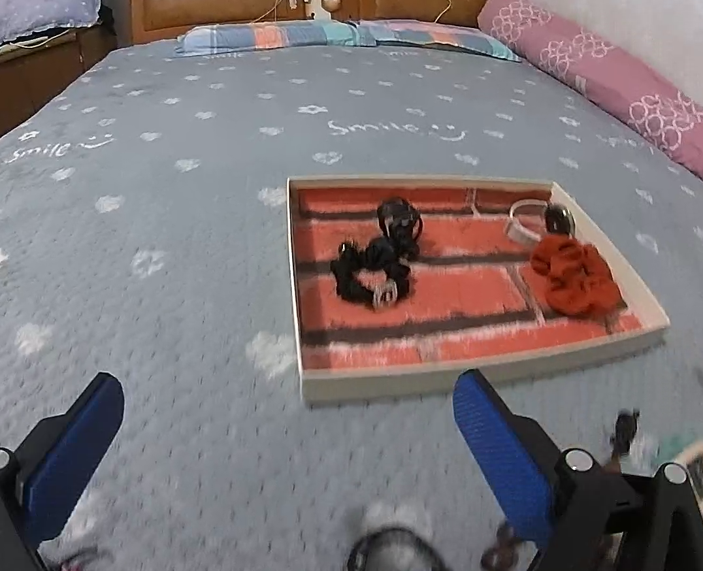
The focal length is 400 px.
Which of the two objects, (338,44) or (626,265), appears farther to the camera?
(338,44)

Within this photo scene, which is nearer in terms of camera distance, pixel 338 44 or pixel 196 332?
pixel 196 332

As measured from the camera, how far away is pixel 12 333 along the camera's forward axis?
24.8 cm

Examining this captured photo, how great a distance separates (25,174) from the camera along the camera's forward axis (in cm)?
46.1

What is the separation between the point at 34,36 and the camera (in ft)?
3.34

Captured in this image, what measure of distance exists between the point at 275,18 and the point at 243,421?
168.5 cm

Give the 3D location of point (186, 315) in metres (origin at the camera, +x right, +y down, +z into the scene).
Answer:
(-0.128, 0.024, 0.297)

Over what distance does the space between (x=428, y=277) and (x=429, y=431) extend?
0.477 ft

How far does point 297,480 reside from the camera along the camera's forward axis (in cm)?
21.4

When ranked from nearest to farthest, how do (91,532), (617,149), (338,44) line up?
(91,532), (617,149), (338,44)

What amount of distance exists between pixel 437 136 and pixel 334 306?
0.42m

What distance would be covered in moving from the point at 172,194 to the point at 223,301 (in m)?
0.20

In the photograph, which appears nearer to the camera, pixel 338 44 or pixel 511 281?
pixel 511 281

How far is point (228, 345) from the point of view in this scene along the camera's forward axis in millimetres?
280

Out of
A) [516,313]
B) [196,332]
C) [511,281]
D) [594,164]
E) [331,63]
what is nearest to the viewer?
[196,332]

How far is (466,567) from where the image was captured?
0.18 metres

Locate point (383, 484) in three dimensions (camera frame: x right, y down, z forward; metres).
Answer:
(0.022, 0.116, 0.216)

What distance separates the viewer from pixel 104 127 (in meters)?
0.60

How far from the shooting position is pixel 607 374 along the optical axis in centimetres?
28.2

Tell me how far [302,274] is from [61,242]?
26.3cm

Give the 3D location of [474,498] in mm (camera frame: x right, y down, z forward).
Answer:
(78, 126, 211)

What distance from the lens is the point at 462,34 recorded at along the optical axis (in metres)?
1.34

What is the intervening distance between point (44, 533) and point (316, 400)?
0.20 m
